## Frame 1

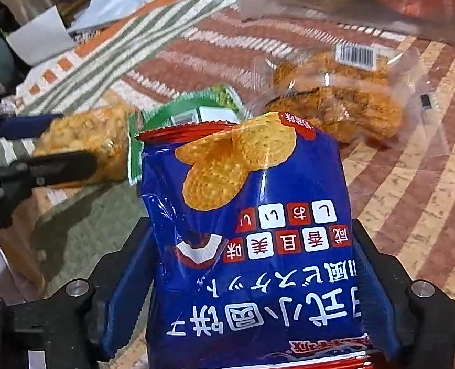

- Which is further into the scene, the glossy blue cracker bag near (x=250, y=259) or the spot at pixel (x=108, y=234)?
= spot at pixel (x=108, y=234)
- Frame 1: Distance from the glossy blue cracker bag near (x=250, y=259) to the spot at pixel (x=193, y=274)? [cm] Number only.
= 1.8
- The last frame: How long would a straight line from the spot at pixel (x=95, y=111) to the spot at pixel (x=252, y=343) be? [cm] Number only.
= 17.9
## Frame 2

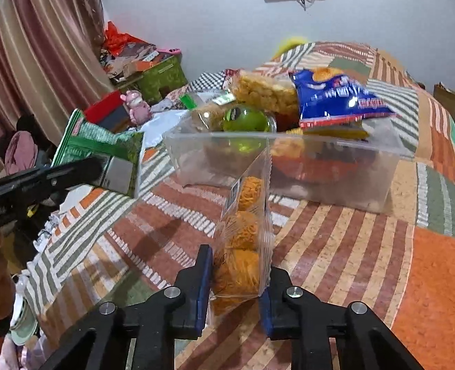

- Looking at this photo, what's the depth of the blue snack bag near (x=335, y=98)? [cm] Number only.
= 15.4
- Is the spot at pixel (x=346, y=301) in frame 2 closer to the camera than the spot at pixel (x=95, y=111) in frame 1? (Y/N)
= Y.
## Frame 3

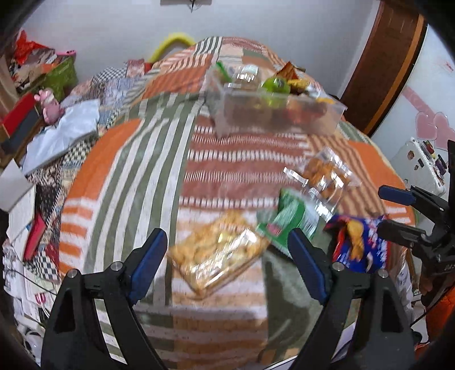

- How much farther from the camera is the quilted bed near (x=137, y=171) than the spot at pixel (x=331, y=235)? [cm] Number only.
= 3.8
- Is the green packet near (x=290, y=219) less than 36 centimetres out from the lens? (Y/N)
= Y.
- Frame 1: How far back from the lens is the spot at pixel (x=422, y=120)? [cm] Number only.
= 15.2
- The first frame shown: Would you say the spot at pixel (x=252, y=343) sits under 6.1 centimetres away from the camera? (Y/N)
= N.
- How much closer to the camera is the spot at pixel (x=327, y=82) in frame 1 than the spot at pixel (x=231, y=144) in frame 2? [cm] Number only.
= 5.5
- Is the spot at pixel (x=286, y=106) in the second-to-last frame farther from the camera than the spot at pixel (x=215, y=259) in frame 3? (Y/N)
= Y.
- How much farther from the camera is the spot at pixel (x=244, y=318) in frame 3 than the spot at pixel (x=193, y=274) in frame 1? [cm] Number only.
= 2.1
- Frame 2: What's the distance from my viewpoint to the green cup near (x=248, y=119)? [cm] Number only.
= 20.2
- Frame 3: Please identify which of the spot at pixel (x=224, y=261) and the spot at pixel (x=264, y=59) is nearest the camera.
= spot at pixel (x=224, y=261)
